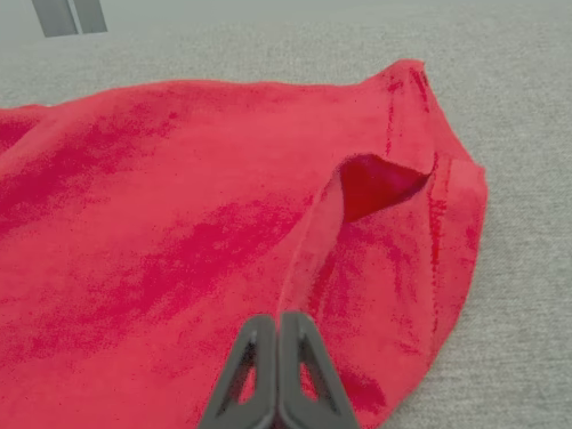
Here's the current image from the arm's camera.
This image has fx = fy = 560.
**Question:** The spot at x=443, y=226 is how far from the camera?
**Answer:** The spot at x=443, y=226 sits about 178 mm away.

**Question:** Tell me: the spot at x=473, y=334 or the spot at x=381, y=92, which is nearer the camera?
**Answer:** the spot at x=473, y=334

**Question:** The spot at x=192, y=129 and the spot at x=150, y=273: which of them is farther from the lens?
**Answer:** The spot at x=192, y=129 is more distant.

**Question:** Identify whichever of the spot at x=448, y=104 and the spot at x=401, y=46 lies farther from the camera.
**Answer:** The more distant is the spot at x=401, y=46.

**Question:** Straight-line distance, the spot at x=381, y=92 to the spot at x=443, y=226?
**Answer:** It's about 91 mm.

